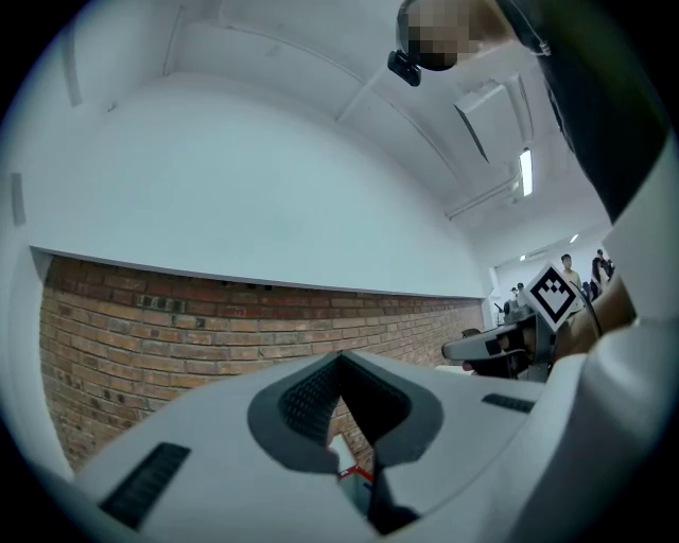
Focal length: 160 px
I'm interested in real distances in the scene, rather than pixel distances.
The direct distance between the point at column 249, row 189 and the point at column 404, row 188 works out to 1.60 m.
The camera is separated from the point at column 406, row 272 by 1.10 m.
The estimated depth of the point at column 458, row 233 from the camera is 2.60 m.
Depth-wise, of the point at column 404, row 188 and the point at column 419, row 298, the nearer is the point at column 419, row 298.
